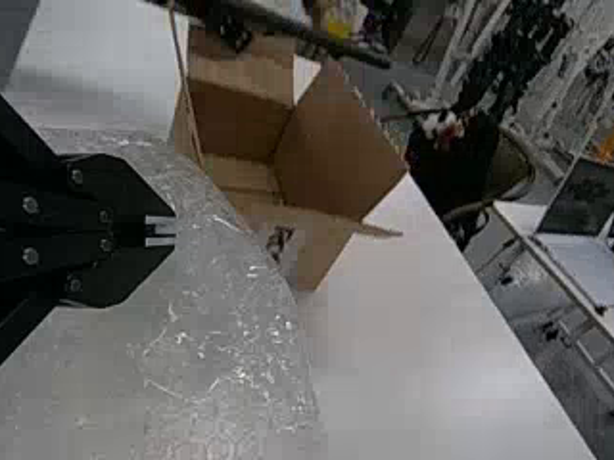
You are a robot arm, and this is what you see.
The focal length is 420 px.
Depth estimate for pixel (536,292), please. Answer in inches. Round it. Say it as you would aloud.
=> ninety-four inches
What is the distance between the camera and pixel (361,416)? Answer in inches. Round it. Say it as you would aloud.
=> fourteen inches
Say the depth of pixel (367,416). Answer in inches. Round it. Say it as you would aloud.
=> fourteen inches
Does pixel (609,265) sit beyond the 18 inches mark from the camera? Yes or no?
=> yes
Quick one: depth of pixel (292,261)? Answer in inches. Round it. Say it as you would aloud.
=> sixteen inches
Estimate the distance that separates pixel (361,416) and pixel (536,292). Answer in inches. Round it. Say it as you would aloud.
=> ninety-five inches
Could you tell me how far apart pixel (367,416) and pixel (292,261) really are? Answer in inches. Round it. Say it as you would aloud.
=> six inches
